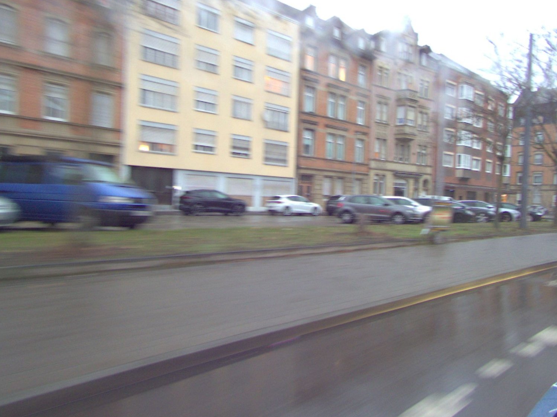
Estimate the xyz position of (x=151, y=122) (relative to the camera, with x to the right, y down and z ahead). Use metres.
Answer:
(-7.97, -5.18, 22.81)

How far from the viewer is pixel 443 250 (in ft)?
32.3

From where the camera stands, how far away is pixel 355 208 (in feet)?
59.6

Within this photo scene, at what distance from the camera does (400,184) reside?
128ft

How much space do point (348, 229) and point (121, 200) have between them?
6760 millimetres

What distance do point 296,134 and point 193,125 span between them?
30.2 feet

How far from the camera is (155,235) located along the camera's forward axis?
8538 mm

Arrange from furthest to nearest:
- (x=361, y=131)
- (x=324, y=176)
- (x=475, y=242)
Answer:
(x=361, y=131), (x=324, y=176), (x=475, y=242)

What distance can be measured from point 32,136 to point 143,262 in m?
17.3

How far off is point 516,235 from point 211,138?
61.1 ft

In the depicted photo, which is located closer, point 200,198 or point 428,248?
point 428,248

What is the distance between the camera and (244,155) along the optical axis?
89.4 feet

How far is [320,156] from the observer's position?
31.9 meters

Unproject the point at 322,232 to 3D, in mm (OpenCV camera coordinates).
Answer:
(1275, 680, 10751)

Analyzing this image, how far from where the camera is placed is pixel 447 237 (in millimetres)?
11654

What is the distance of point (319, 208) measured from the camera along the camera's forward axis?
26977 mm

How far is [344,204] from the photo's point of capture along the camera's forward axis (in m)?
18.4

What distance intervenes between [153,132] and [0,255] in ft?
60.5

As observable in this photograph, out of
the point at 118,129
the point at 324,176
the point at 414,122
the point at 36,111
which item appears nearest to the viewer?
the point at 36,111

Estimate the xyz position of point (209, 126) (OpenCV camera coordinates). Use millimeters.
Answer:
(-4790, -5449, 25294)

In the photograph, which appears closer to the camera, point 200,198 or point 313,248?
point 313,248

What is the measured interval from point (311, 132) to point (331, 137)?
2.52m

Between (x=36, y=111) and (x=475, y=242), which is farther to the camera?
(x=36, y=111)
